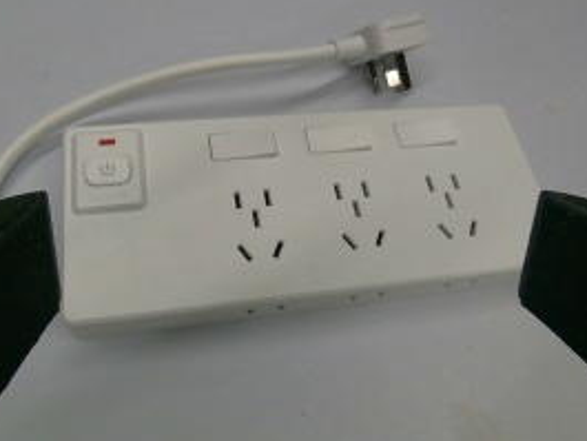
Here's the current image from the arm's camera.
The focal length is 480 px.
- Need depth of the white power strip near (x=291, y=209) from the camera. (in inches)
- It's roughly 8.0 in from the lens.
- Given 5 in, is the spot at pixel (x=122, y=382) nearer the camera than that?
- no
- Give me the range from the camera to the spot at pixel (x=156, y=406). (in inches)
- Roughly 7.3 in.
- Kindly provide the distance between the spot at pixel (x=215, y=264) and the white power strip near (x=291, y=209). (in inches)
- approx 1.6 in
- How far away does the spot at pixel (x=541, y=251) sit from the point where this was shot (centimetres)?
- The depth is 9.2 cm.
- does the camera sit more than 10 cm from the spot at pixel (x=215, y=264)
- yes
